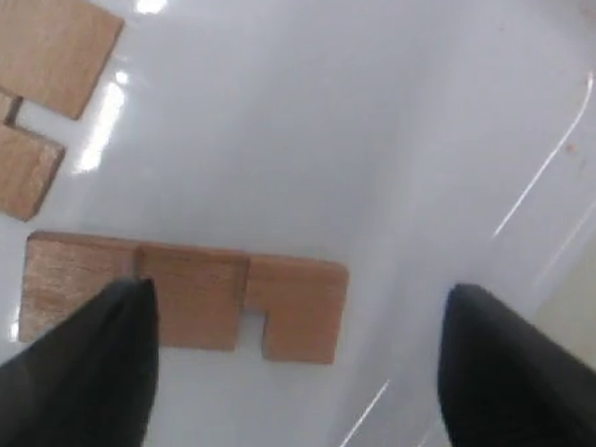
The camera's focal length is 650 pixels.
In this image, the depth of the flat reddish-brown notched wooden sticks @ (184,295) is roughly sixteen centimetres.
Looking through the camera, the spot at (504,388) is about nine centimetres away.
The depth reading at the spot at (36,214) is fifteen centimetres.
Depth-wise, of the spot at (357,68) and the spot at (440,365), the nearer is the spot at (440,365).
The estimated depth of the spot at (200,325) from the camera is sixteen centimetres.
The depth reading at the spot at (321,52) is fifteen centimetres.
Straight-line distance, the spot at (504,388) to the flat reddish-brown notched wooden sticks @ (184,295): nine centimetres.
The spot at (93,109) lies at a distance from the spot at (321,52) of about five centimetres.
